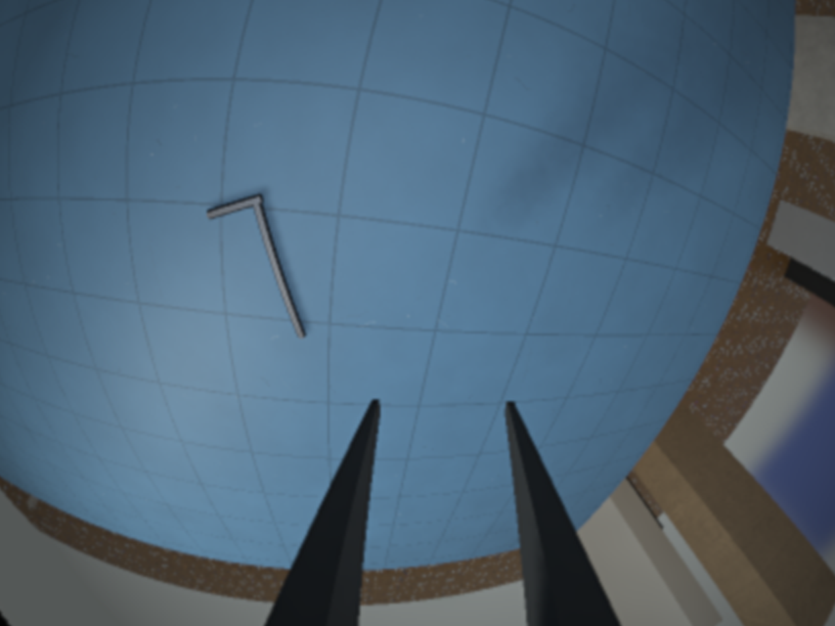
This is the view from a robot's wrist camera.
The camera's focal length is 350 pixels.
Aligning with the hex key. Lateral correction? Vertical correction? Give it in inches. Digits only. Count right and up as positive. [-3.1, 1.7]
Aligning with the spot at <717, 172>. Lateral correction? Vertical correction? Give it in inches. Digits only. Positive means right and up. [7.9, 3.0]
Aligning with the spot at <293, 406>. Lateral correction? Vertical correction? Give it in inches. Digits only. Use signs: + is right and up. [-3.7, -2.3]
